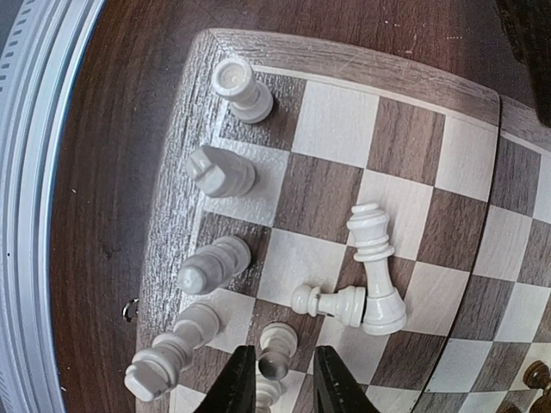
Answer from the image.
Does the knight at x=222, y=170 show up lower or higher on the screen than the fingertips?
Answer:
higher
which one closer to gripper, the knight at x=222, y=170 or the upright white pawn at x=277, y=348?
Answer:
upright white pawn
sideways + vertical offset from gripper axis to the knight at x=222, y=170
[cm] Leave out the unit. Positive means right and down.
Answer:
[-1.8, -6.3]
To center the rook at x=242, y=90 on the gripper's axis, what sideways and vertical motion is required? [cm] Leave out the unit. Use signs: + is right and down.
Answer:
[-1.3, -8.5]
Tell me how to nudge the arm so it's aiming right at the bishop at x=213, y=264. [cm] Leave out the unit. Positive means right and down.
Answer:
[-2.1, -3.7]
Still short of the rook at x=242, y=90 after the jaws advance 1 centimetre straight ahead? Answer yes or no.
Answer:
yes
